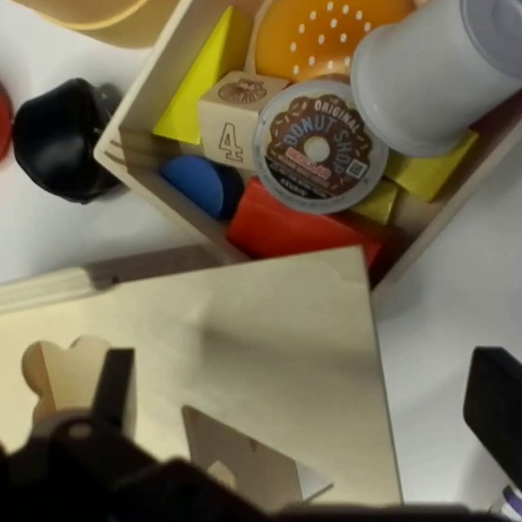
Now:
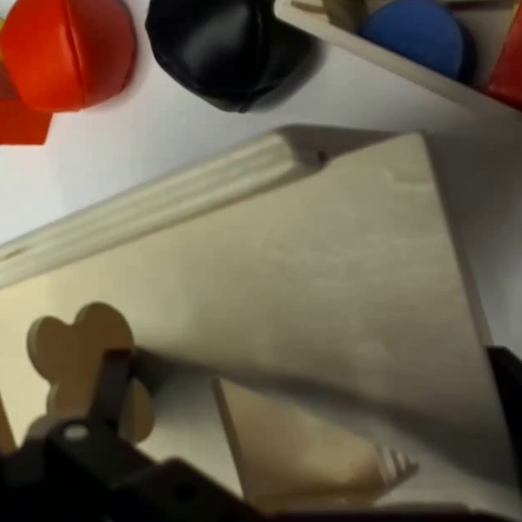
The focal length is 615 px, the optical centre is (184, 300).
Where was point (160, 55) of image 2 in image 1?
[18, 158]
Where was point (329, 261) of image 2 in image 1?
[75, 352]
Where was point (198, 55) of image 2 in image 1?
[45, 165]
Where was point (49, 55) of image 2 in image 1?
out of view
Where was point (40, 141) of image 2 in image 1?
out of view
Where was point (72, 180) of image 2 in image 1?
out of view
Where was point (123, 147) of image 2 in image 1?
out of view
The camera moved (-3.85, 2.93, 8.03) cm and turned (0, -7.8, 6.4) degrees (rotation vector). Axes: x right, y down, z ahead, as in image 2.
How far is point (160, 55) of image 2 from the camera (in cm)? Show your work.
Same point in image 1: (18, 158)
Lens distortion: small
With the camera's turn undone = (18, 158) rotated by (0, 7.8, -6.4) degrees = (91, 176)
Shift in y = 176 - 55 = 121 px
Pixels from centre = 176 - 300 = -124 px
Depth = (focal length · move down - pixels from centre · move ahead) / shift = (615 · 2.93 - (-124) · 8.03) / 121 = (1801.95 - (-995.72)) / 121 = 2797.67 / 121 = 23.1 cm
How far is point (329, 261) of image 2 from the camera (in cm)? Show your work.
Same point in image 1: (75, 352)
Lens distortion: small
With the camera's turn undone = (75, 352) rotated by (0, 7.8, -6.4) degrees = (166, 358)
Shift in x = 166 - 329 = -163 px
Pixels from centre = 166 - 184 = -18 px
Depth = (focal length · move right - pixels from centre · move ahead) / shift = (615 · (-3.85) - (-18) · 8.03) / (-163) = (-2367.75 - (-144.54)) / (-163) = -2223.21 / (-163) = 13.6 cm
